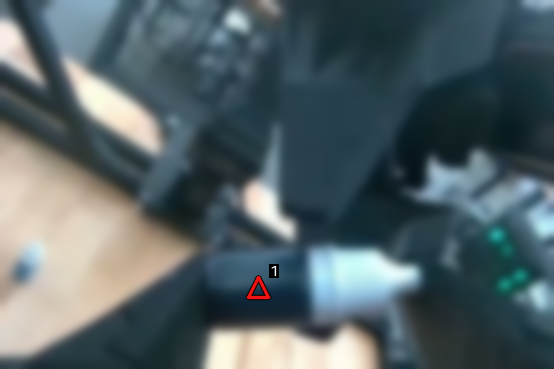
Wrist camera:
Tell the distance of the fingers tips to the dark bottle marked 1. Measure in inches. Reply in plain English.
0.8 in, roughly.
